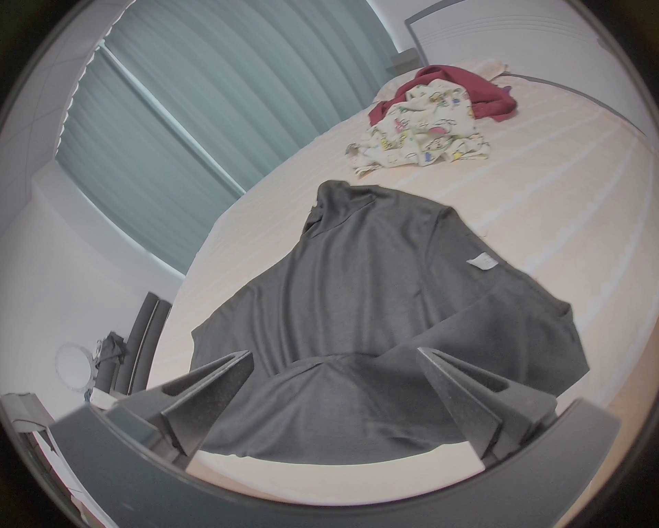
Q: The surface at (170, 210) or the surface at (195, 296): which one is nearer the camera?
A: the surface at (195, 296)
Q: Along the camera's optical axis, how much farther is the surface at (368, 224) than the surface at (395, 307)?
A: around 9.1 cm
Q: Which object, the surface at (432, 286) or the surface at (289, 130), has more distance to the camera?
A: the surface at (289, 130)
